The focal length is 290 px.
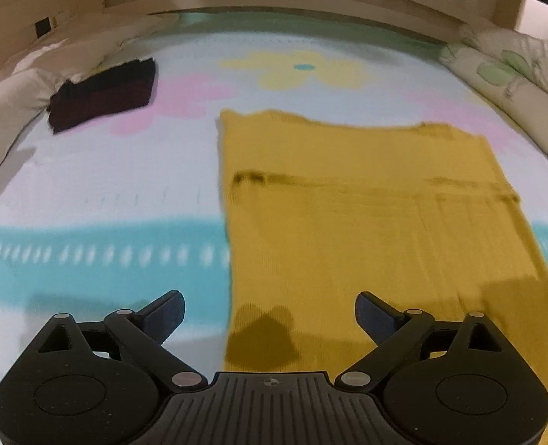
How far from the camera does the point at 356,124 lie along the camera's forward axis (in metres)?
0.39

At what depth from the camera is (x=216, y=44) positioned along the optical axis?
62.0 cm

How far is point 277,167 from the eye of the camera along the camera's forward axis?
288mm

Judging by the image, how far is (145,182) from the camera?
278 mm

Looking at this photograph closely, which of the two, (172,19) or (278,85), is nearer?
(278,85)

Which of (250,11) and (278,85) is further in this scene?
(250,11)

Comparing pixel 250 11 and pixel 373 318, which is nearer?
pixel 373 318

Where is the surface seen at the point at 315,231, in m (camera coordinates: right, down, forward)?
(0.035, 0.008, 0.238)

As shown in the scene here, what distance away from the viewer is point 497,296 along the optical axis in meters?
0.20

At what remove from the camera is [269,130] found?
337 millimetres

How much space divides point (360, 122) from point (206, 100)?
23.8cm

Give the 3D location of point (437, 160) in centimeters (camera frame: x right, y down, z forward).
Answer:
(21.8, -8.4, 32.6)

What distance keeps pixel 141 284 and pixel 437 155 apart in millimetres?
379

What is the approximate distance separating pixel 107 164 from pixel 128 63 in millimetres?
380

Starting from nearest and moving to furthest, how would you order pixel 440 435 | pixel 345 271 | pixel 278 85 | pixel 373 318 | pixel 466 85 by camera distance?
pixel 440 435, pixel 373 318, pixel 345 271, pixel 278 85, pixel 466 85

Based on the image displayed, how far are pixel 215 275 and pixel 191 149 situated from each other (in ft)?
0.58

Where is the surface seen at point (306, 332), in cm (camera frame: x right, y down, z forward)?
(2.2, 7.4, 18.0)

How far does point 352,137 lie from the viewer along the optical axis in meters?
0.35

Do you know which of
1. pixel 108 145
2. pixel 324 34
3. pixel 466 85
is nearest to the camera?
pixel 108 145

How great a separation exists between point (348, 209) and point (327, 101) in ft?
0.83

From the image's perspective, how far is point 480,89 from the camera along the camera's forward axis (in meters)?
0.59

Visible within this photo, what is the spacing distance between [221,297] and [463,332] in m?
0.16

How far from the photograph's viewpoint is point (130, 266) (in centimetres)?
20.9
